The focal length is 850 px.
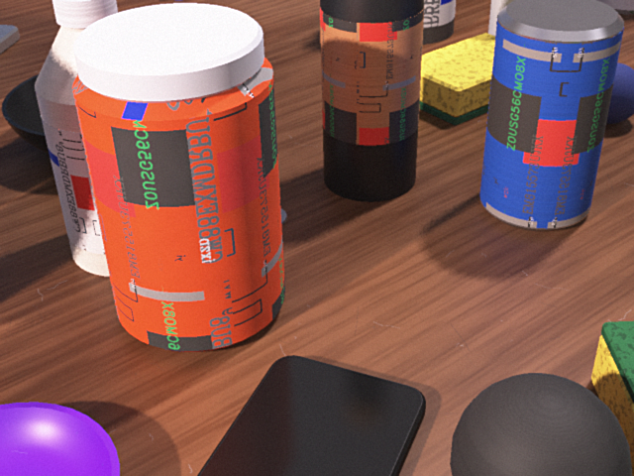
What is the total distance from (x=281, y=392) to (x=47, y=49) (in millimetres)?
497

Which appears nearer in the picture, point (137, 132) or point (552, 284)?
point (137, 132)

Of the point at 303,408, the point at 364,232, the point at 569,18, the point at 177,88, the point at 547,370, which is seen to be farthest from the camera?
the point at 364,232

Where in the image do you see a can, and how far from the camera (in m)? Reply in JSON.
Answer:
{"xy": [548, 110], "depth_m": 0.453}

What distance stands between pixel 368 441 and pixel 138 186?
0.145 m

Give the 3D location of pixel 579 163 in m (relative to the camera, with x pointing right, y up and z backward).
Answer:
(0.146, 0.042, -0.472)

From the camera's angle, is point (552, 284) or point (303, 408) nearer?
point (303, 408)

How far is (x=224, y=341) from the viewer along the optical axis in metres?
0.411

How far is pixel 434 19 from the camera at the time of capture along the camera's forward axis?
735 millimetres

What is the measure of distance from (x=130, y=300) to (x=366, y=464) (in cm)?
13.9

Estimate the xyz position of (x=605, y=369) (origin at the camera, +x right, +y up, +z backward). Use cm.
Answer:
(12.7, -5.8, -37.4)

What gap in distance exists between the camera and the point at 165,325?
40.3cm

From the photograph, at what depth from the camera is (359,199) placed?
531mm

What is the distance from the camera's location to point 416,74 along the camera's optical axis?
0.499m

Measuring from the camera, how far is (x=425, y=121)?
0.622m

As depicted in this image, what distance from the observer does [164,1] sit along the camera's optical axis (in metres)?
0.857

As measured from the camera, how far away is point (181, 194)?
0.362m

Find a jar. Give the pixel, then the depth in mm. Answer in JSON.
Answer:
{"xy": [183, 172], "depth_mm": 356}

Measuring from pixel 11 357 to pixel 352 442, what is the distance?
7.03 inches
